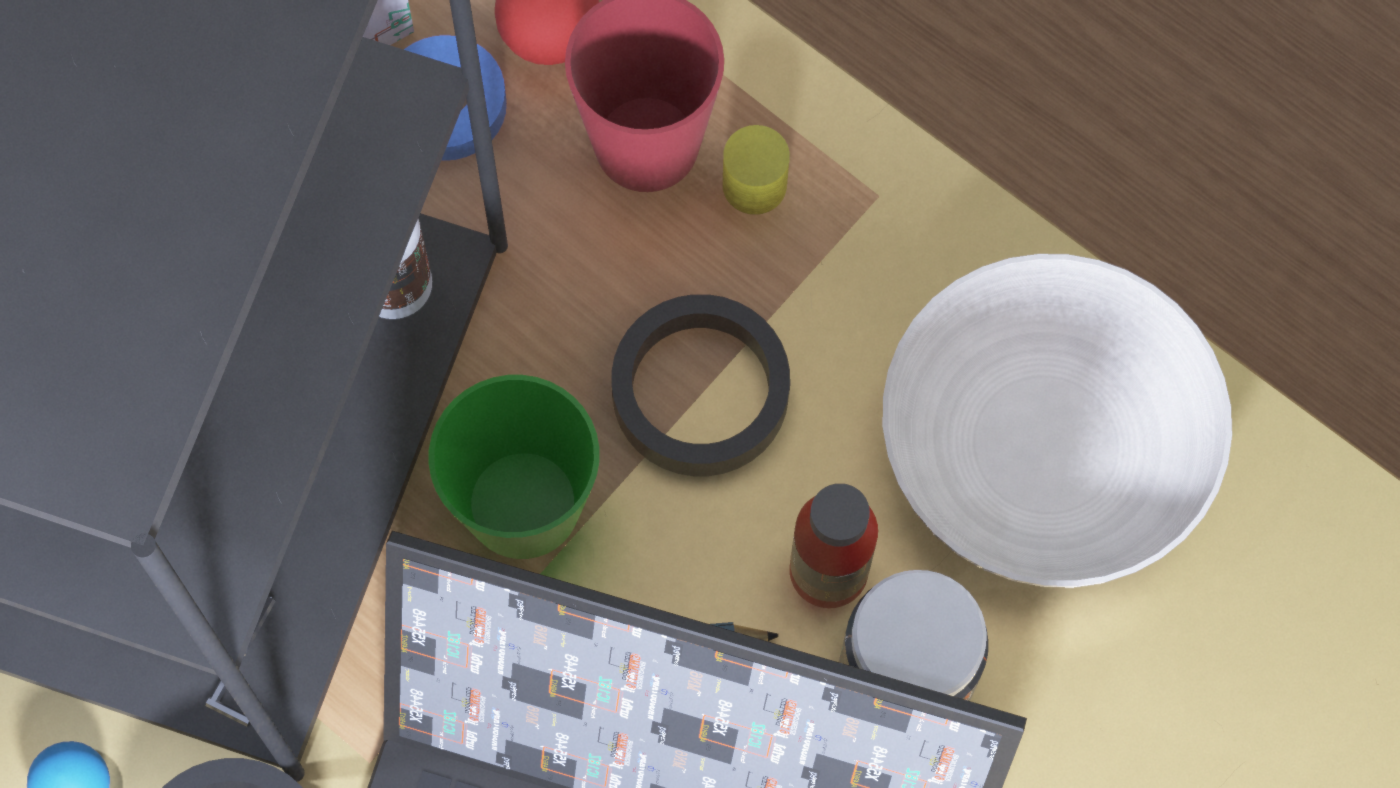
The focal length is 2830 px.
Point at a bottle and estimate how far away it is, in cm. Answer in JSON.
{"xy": [833, 546], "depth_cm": 144.8}
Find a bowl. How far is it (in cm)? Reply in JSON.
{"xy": [1056, 420], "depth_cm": 157.0}
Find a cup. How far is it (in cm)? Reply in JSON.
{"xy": [645, 87], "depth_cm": 162.0}
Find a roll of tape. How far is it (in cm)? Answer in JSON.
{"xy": [709, 318], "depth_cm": 157.4}
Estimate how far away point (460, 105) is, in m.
1.386
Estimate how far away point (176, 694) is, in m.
1.509
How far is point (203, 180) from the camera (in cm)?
112.6
